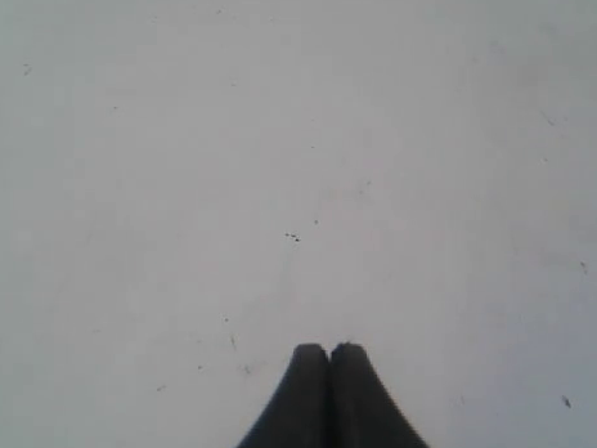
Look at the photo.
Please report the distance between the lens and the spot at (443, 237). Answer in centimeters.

33.2 cm

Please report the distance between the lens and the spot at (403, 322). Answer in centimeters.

29.5 cm

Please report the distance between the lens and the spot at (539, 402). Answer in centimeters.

26.4 cm

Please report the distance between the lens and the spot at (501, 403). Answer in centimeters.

26.4 cm

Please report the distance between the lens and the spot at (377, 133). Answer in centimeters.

39.5 cm

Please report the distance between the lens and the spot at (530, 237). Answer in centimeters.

33.0 cm

